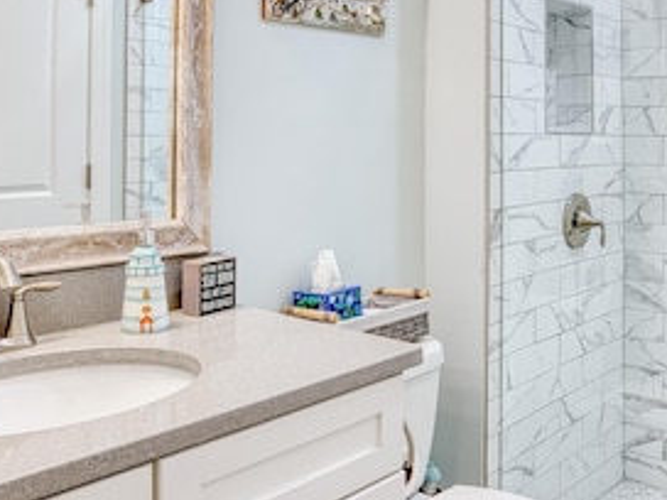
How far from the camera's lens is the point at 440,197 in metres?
2.21

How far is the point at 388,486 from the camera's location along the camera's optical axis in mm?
1338

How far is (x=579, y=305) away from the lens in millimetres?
2535

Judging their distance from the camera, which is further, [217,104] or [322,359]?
[217,104]

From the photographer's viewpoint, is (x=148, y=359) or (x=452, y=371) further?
(x=452, y=371)

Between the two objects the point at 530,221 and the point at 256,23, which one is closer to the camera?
the point at 256,23

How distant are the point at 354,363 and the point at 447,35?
1.21m

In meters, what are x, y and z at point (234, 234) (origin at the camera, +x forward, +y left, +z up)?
(1.78, 0.21, 0.04)

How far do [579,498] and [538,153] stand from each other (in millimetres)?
1141

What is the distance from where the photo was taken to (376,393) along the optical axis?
4.25 feet

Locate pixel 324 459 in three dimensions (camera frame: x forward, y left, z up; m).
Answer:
(1.23, 0.00, -0.30)

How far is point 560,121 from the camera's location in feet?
7.82

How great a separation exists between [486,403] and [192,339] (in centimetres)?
106

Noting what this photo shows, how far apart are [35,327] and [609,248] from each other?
1.83m

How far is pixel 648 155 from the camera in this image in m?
2.53

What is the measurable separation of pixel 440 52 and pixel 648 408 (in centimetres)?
145

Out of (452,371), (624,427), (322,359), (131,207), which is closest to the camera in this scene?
(322,359)

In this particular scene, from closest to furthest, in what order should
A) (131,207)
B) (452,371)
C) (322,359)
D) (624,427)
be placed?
(322,359) < (131,207) < (452,371) < (624,427)

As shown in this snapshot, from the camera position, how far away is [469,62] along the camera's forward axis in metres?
2.11

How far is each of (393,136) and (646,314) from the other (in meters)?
1.19

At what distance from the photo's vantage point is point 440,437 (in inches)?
91.1

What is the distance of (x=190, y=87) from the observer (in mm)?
1630

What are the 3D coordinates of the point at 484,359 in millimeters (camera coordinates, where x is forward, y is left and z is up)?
(2188, -425, -298)
